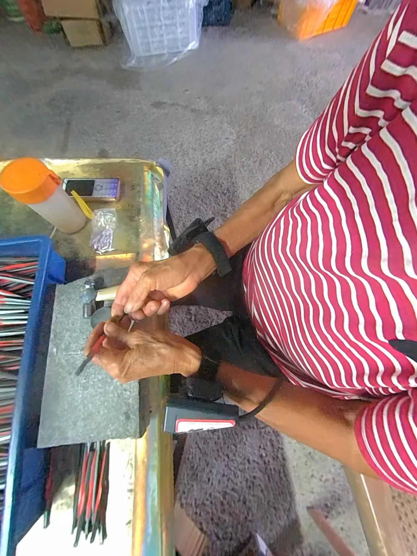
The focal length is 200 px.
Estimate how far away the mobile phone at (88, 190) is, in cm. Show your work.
Edge pixels: (64, 189), (120, 189)
Physical size parallel to the image plane ≈ 12.7 cm
Size in the image = 120 − 64 = 56 px
Distance from the camera = focal length × physical size ÷ size in the image = 200 × 12.7 ÷ 56 = 45.4 cm
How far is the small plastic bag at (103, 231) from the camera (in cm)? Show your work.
Edge pixels: (104, 208), (101, 254)
Physical size parallel to the image plane ≈ 9.7 cm
Size in the image = √((104 − 101)² + (254 − 208)²) = 46 px
Distance from the camera = focal length × physical size ÷ size in the image = 200 × 9.7 ÷ 46 = 42.2 cm
